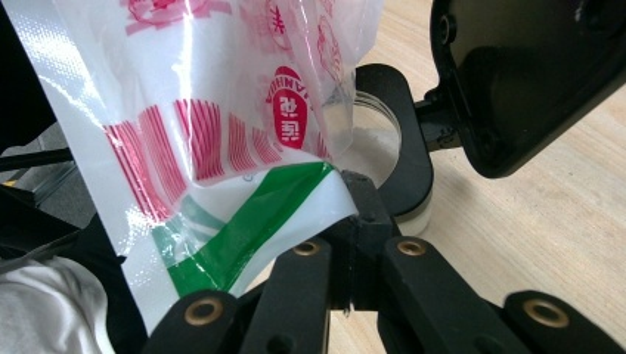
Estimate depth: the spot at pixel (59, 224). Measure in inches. Around 15.2 in.
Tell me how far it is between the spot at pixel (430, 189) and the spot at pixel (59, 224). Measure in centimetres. Around 44.2 cm.
